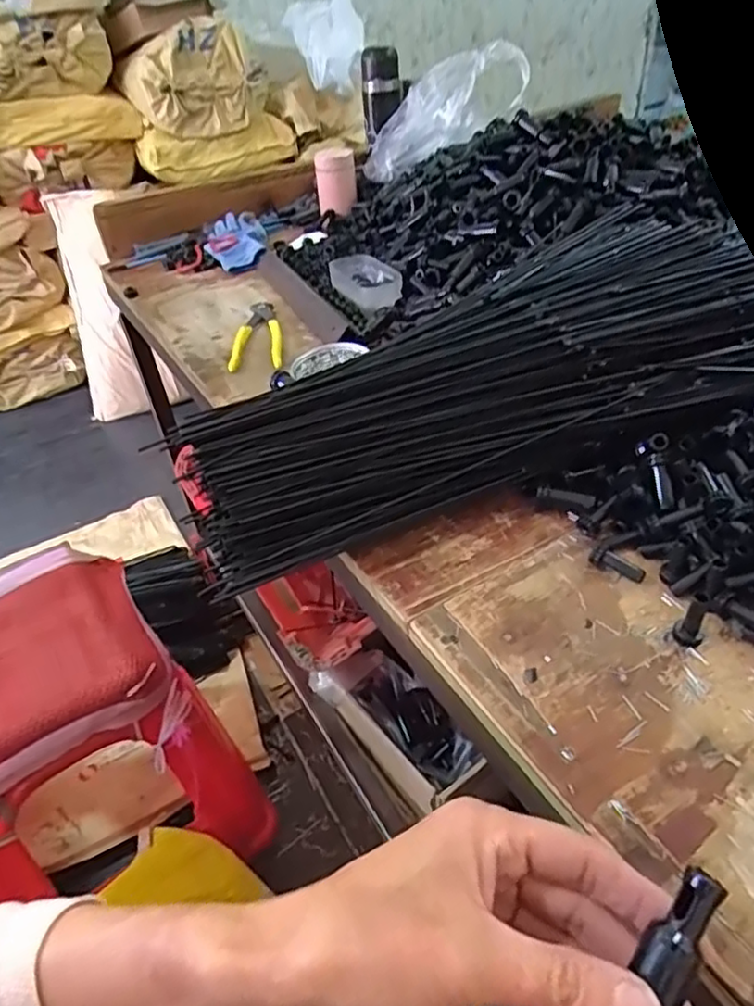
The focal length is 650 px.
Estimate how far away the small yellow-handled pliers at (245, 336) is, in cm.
80.2
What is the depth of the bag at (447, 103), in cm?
103.7
